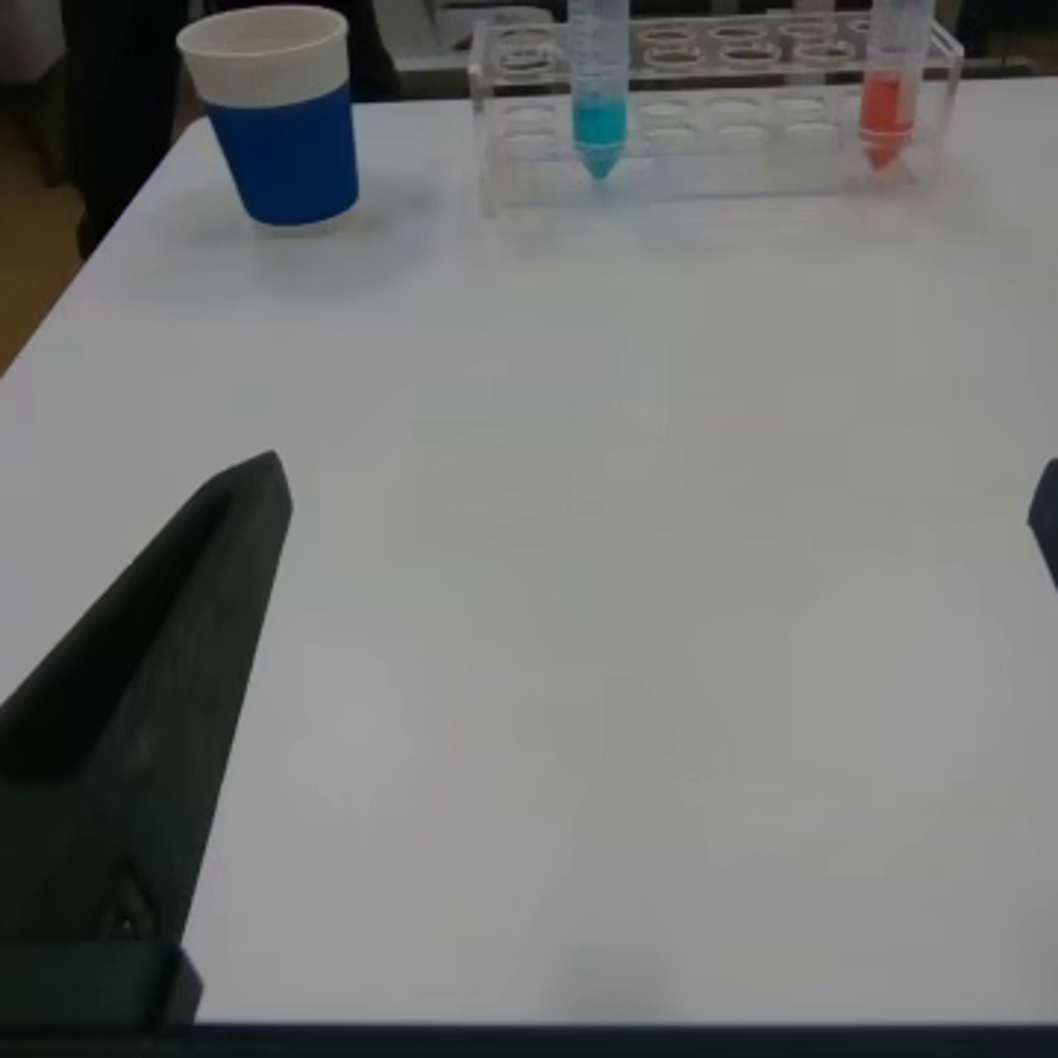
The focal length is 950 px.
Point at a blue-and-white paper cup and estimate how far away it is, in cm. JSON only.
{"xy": [286, 186], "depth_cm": 46.3}
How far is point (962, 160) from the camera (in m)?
0.531
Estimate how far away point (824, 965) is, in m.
0.219
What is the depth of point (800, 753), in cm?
25.9
